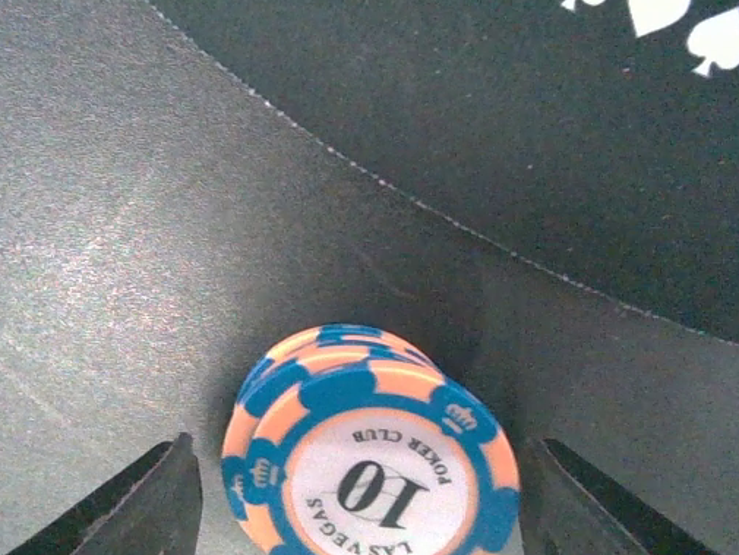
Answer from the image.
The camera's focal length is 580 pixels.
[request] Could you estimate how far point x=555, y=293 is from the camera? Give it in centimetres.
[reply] Approximately 9.5 cm
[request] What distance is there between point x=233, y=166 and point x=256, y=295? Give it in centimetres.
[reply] Approximately 2.2 cm
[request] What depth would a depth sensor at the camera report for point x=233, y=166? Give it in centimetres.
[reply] Approximately 9.2 cm
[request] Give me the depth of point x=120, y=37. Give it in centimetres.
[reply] Approximately 8.8 cm
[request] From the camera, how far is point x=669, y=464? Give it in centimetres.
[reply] Approximately 10.2 cm
